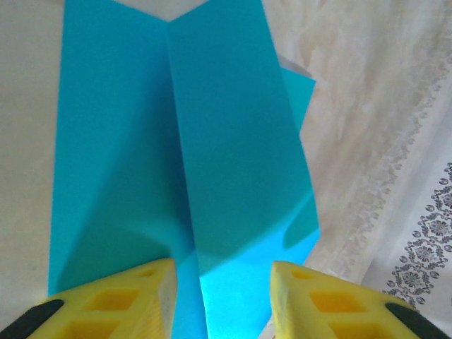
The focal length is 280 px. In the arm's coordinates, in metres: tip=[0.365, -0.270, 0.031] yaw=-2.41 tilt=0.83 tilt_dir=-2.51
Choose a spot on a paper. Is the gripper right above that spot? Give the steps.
Paper: at (121, 210)
Where the gripper would land: (223, 273)
Error right in the picture: about -0.023 m
Error up in the picture: about 0.033 m
Picture right, in the arm's axes = (cos(yaw), sin(yaw)) = (cos(-2.41), sin(-2.41)) = (-0.744, -0.668)
Picture up, in the arm's axes = (-sin(yaw), cos(yaw)) = (0.668, -0.744)
Move = error right * picture right + error up * picture up = -0.023 * (-0.744, -0.668) + 0.033 * (0.668, -0.744) = (0.039, -0.009) m
Goal = tip + move = (0.365, -0.270) + (0.039, -0.009) = (0.404, -0.279) m
Length of the move = sqrt(0.039^2 + (-0.009)^2) = 0.040 m
Lined up (within 0.02 m)? 0.040 >= 0.02, so no
